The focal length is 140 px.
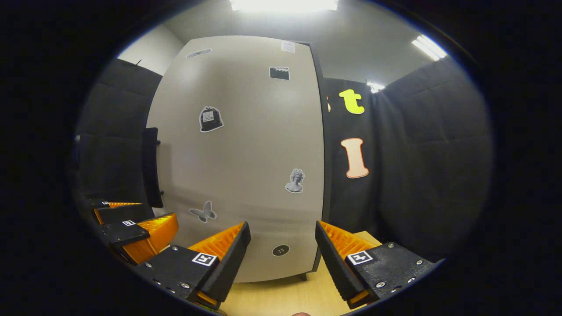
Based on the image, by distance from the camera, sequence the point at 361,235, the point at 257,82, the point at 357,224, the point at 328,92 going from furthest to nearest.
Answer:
the point at 328,92
the point at 357,224
the point at 361,235
the point at 257,82

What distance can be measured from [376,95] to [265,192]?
1286mm

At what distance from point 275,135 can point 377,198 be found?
3.001 feet

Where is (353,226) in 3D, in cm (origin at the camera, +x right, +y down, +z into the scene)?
(47.5, 48.9, 74.7)

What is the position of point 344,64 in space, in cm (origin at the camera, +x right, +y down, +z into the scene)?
(66.2, -117.3, 103.0)

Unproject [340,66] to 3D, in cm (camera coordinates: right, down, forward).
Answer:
(59.3, -109.8, 101.9)

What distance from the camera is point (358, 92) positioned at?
940 mm

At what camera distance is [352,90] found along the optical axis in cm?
94.6

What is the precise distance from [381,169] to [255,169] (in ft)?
3.06

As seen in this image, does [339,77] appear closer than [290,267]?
No

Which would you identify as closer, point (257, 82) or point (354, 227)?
point (257, 82)

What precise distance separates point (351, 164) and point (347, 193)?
21.2cm

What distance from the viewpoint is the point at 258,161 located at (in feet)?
0.75

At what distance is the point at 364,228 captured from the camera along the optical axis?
2.437ft

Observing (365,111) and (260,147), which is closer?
(260,147)

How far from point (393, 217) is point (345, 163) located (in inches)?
21.60

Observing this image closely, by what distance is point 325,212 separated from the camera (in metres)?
0.28

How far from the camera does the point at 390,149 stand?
76.0 centimetres

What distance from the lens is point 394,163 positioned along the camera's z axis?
71.2cm

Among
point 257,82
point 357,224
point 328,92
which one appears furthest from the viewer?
point 328,92

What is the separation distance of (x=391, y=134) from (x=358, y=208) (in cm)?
62.9

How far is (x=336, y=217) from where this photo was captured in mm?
757

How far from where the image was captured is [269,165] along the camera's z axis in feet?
0.77
